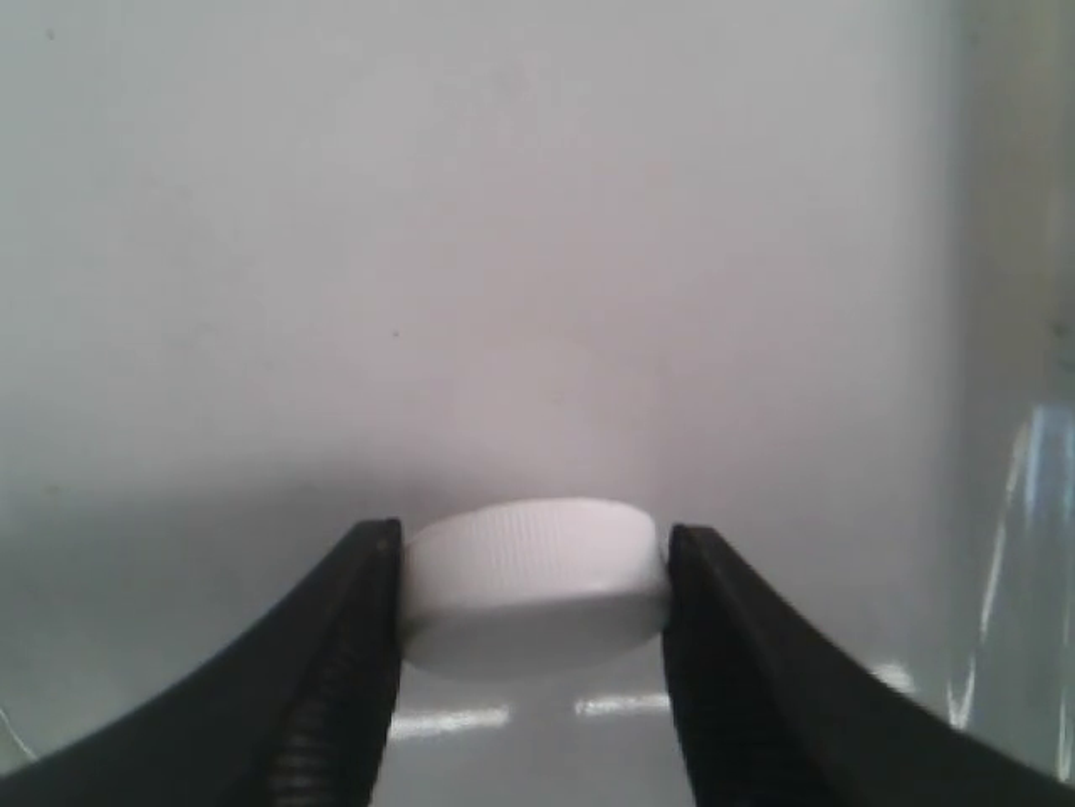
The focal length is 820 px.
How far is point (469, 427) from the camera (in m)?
0.129
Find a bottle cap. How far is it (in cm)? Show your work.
Pixel: (534, 585)
Endpoints: (519, 501), (543, 675)
Apparent size = √((543 − 519)² + (675 − 501)²) = 176 px
Actual size ≈ 2.1 cm
Distance = focal length × actual size / apparent size = 820 × 2.1 / 176 = 9.8 cm
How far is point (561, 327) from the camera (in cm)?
11.9
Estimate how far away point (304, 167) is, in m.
0.112
